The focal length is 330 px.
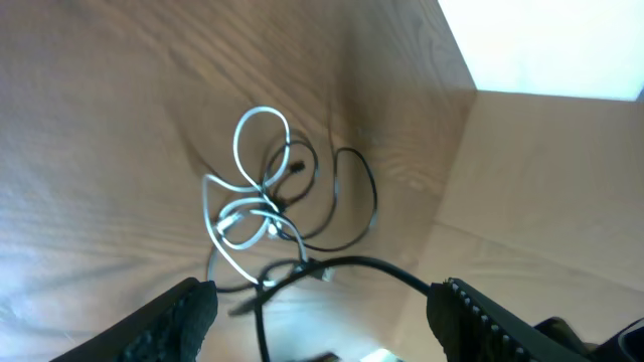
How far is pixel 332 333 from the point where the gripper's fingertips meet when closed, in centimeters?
62.2

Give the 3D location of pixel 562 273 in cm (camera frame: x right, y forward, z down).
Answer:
(56.9, 77.1, 21.9)

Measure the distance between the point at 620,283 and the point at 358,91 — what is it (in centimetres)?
72.9

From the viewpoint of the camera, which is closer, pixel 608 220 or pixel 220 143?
pixel 220 143

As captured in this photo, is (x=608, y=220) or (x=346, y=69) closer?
(x=346, y=69)

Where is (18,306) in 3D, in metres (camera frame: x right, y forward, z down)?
(-0.229, 0.243, 0.094)

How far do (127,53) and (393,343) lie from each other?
983 mm

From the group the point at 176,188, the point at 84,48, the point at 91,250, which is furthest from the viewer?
the point at 176,188

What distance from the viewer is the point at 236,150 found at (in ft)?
1.180

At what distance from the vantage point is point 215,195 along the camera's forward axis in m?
0.354

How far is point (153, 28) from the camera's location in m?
0.264

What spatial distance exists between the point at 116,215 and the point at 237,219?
13.3 cm

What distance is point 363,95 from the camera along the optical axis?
0.516 m

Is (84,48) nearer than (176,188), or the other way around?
(84,48)

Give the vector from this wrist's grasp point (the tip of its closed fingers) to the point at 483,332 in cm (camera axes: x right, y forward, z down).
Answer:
(3.7, -2.2, 0.1)

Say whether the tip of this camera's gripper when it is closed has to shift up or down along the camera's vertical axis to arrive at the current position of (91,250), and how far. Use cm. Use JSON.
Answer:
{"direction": "down", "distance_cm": 2.5}

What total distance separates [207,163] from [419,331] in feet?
2.750

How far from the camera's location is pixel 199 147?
1.063 ft

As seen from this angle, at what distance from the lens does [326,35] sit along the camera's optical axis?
1.371ft

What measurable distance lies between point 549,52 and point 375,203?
48.8 centimetres

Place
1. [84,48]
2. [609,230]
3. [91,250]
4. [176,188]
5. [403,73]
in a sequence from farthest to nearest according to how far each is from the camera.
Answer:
[609,230] > [403,73] > [176,188] > [91,250] > [84,48]

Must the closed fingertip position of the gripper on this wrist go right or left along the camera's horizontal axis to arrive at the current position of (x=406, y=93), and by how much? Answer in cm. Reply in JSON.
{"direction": "right", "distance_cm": 15.7}

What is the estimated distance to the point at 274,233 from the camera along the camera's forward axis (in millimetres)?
442

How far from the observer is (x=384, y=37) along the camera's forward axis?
522 millimetres

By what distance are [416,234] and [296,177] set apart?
0.533m

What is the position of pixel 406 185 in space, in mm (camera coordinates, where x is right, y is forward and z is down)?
(184, 736, 9)

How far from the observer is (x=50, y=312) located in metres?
0.261
